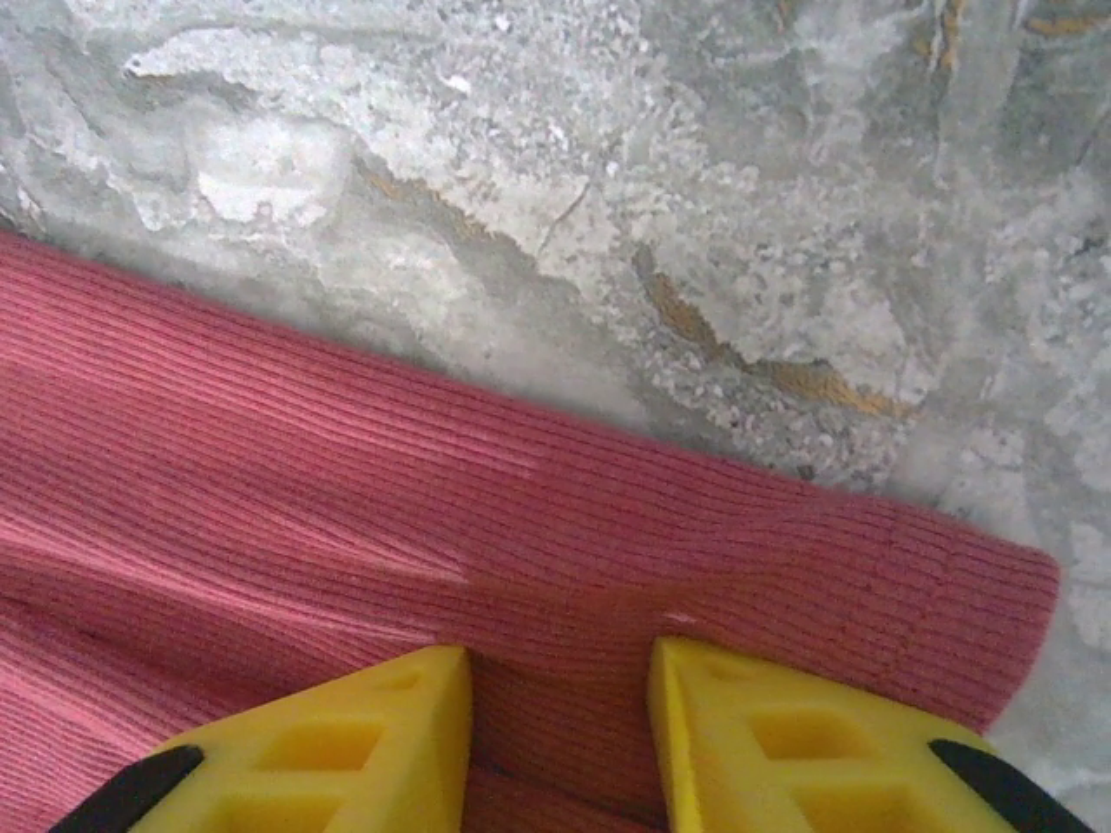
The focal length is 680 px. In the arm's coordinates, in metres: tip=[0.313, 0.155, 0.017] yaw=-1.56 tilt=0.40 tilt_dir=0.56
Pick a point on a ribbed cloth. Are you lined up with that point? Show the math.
Ribbed cloth: at (252, 511)
Where the gripper would land: (565, 673)
Gap right in the picture ≈ -0.044 m
Gap up in the picture ≈ 0.022 m
Picture right, in the arm's axes = (cos(yaw), sin(yaw)) = (cos(-1.56), sin(-1.56)) = (0.011, -1.000)
Picture up, in the arm's axes = (-sin(yaw), cos(yaw)) = (1.000, 0.011)
Move = gap right × picture right + gap up × picture up = -0.044 × (0.011, -1.000) + 0.022 × (1.000, 0.011) = (0.022, 0.044) m
Target = tip + move = (0.313, 0.155) + (0.022, 0.044) = (0.335, 0.199) m
Length of the move = √(0.022² + 0.044²) = 0.049 m
Lined up (within 0.02 m)? 0.049 ≥ 0.02, so no
